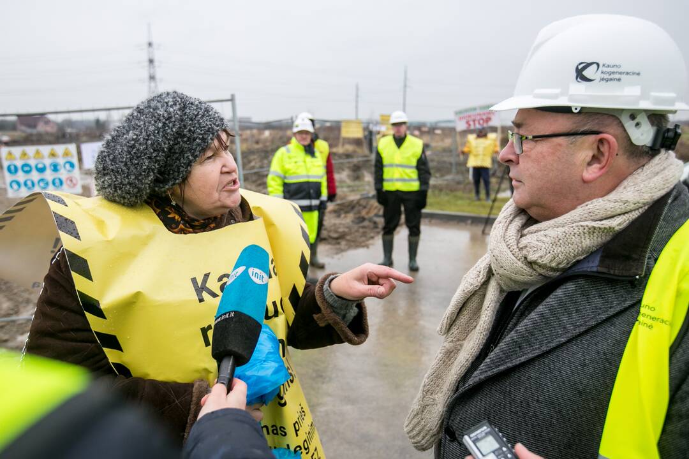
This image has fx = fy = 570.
Let's figure out how wide the microphone is. [cm] Answer: 6.5 centimeters, roughly.
What is the longest measurement of the grey fur hat seen at 155,146 in cm? Answer: Somewhere around 24.9 centimeters.
Determine the length of the eyeglasses. [cm] Answer: It's about 15.6 centimeters long.
Where along the depth axis is the grey fur hat seen at 155,146, counting from the camera in cm? Answer: Roughly 98.8 centimeters from the viewpoint.
